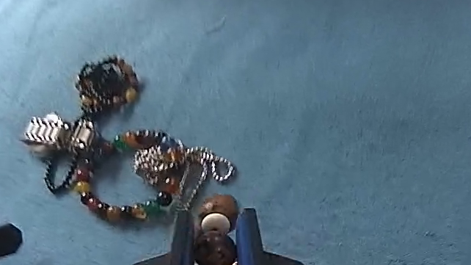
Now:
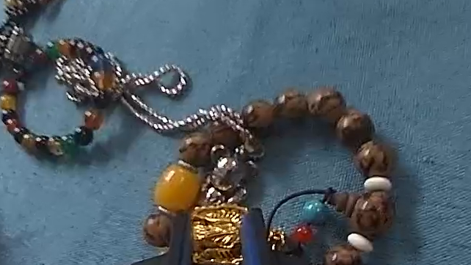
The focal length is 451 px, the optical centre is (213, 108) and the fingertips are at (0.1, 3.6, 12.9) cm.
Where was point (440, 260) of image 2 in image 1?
out of view
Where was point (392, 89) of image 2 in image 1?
[404, 183]
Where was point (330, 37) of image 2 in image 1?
[357, 144]
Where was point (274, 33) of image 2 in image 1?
[314, 141]
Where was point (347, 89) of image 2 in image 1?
[369, 183]
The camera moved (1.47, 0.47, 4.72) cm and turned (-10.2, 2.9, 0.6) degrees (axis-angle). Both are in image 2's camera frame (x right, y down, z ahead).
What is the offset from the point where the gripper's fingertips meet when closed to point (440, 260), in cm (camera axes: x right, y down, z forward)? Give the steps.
In image 1: out of view, so can't triangulate
Estimated depth ~ 10.9 cm
Right of the camera ~ 6.3 cm
Down from the camera ~ 4.2 cm
Offset = (right, down, depth) - fingertips = (6.3, 4.2, 10.9) - (0.1, 3.6, 12.9) = (6.2, 0.6, -2.0) cm
Would closing now pinch that exact spot? no
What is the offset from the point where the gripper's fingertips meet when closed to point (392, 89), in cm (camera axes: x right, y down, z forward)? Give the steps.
In image 1: (404, 183)
Lens distortion: too large to triangulate
Estimated depth ~ 13.4 cm
Right of the camera ~ 5.6 cm
Down from the camera ~ -0.6 cm
Offset = (right, down, depth) - fingertips = (5.6, -0.6, 13.4) - (0.1, 3.6, 12.9) = (5.5, -4.2, 0.5) cm
Would closing now pinch that exact spot? no
